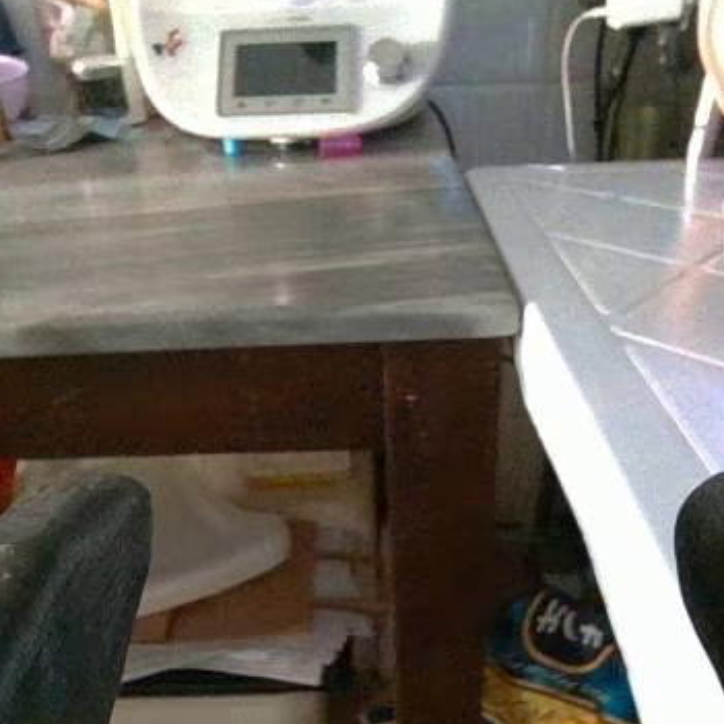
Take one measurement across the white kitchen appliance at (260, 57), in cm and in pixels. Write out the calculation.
Physical size ≈ 27.4 cm
Edges: (135, 57), (438, 57)
Size in pixels = 438 - 135 = 303 px
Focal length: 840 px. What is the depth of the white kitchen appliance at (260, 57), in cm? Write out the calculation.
Distance = focal length · physical size / size in pixels = 840 · 27.4 / 303 = 76.0 cm
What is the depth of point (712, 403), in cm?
30.5
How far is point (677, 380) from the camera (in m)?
0.32
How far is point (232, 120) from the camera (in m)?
0.74
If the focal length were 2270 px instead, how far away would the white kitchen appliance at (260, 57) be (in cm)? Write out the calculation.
Distance = focal length · physical size / size in pixels = 2270 · 27.4 / 303 = 205.3 cm
